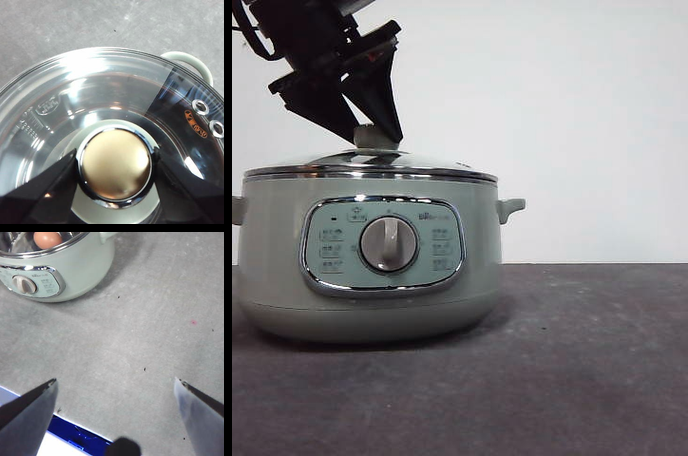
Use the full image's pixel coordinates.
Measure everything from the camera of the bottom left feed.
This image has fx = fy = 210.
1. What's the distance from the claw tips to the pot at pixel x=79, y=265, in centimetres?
That's about 29.6 centimetres.
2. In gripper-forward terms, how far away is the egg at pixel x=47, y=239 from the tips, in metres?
The egg at pixel x=47, y=239: 0.358 metres.
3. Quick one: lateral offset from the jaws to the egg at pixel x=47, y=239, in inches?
Approximately 5.7 inches left.
